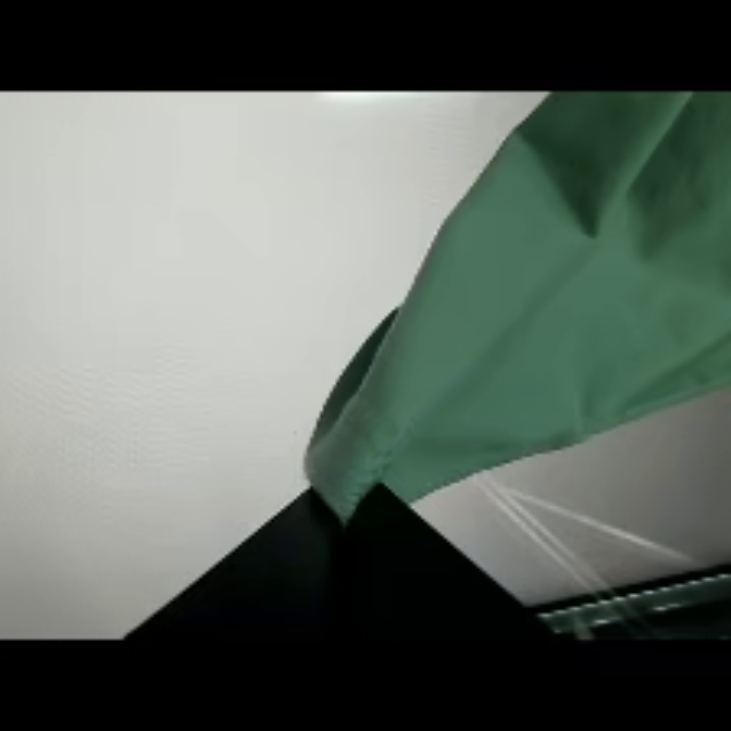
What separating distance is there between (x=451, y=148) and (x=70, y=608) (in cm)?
24.0

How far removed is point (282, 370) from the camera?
1.021 ft

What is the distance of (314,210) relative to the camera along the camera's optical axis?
0.300m

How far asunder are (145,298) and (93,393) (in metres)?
0.043

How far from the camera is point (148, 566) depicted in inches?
12.69

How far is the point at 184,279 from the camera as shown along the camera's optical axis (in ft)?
0.981

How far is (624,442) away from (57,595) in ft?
0.813

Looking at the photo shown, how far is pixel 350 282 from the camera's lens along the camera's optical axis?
307 mm

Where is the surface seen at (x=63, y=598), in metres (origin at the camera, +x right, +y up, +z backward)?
(-0.113, -0.091, -0.321)

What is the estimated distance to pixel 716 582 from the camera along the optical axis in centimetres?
36.2

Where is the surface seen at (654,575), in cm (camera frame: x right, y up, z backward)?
(14.3, -9.1, -35.8)

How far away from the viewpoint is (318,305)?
1.009 feet

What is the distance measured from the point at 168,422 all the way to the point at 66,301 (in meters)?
0.060

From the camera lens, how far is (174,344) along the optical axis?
0.304m

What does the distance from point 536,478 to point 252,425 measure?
0.125m

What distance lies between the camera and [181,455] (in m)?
0.314

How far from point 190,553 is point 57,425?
7.4 cm

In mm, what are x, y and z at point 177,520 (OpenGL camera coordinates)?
(-66, -58, -320)
